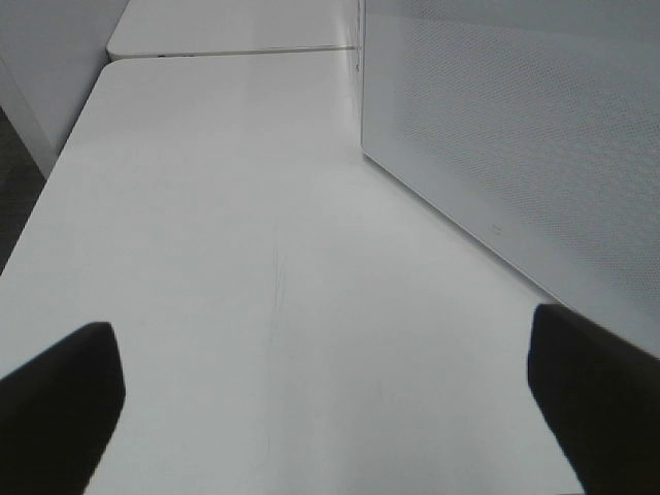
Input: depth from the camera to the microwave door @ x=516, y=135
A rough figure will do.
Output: 36 centimeters from the camera.
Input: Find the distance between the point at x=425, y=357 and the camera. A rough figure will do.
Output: Approximately 39 centimeters.
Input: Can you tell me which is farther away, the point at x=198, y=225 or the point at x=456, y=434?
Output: It would be the point at x=198, y=225.
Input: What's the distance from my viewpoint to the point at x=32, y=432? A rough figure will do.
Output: I'd say 9 centimeters.
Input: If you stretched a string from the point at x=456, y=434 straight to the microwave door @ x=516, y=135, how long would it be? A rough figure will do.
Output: Straight line: 21 centimeters.
